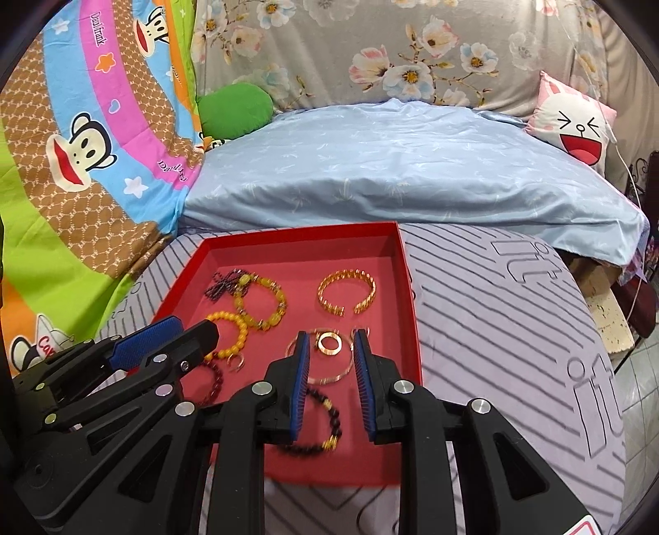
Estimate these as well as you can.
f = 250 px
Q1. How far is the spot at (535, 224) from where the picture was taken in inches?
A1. Close to 13.9 inches.

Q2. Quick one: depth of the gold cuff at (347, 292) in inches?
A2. Maybe 10.4 inches.

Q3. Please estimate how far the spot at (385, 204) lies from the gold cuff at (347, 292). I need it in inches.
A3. About 8.4 inches apart.

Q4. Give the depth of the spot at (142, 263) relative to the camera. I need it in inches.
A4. Around 15.2 inches.

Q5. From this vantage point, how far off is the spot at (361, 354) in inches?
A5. The camera is 4.0 inches from the spot at (361, 354).

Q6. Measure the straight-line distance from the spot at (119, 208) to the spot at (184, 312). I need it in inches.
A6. It's about 13.6 inches.

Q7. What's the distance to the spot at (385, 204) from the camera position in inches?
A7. Depth: 16.1 inches.

